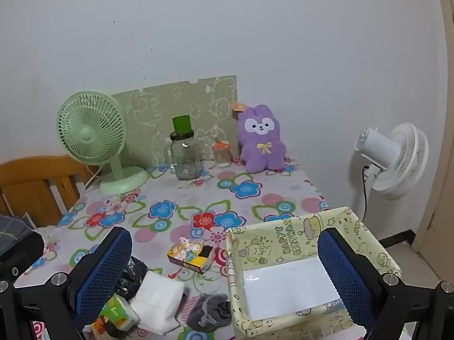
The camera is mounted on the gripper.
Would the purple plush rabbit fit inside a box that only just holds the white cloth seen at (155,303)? no
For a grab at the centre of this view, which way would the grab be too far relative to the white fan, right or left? left
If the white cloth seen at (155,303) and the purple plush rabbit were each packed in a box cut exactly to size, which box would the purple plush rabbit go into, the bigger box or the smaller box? the bigger box
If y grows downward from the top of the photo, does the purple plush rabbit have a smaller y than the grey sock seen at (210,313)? yes
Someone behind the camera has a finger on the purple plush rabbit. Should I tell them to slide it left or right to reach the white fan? right
